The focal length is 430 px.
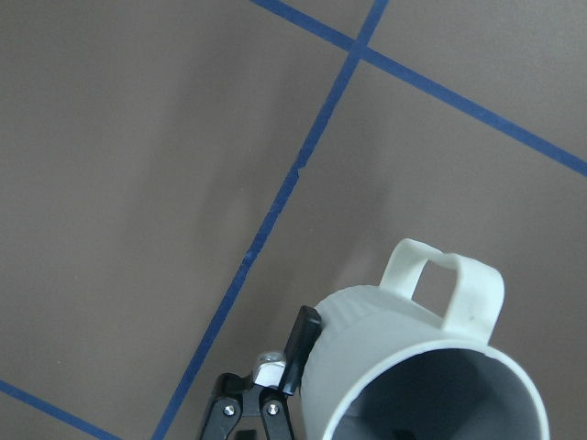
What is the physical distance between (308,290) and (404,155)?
5.26 inches

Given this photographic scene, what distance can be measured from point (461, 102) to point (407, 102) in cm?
4.1

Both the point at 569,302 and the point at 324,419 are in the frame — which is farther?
the point at 569,302

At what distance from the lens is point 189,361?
14.41 inches

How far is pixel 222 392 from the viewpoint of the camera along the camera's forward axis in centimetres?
18.5

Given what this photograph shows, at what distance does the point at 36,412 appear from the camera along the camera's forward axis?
0.38m

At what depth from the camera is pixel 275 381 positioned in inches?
7.43

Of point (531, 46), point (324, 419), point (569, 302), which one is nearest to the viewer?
point (324, 419)

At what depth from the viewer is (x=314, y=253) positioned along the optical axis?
0.35 m

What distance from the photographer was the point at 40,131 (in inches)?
13.46

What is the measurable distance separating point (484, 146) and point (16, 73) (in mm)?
373

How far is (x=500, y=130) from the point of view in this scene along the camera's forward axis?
330 mm

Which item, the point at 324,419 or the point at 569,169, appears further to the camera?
the point at 569,169

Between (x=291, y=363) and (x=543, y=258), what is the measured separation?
256 millimetres

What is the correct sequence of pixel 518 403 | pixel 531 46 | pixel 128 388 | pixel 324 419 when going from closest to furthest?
pixel 324 419 < pixel 518 403 < pixel 531 46 < pixel 128 388

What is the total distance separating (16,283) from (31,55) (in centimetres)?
18.8

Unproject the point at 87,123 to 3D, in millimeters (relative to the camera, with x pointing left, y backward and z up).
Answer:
(164, -340, 79)

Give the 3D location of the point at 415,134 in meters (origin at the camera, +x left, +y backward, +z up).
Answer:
(-0.095, -0.333, 0.069)

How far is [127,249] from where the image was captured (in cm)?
35.4

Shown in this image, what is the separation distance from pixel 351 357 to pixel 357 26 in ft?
0.85

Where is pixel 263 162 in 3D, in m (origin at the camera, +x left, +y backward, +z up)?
(0.024, -0.340, 0.048)

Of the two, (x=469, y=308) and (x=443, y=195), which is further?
(x=443, y=195)

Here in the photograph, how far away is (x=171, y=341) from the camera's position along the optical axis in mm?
364
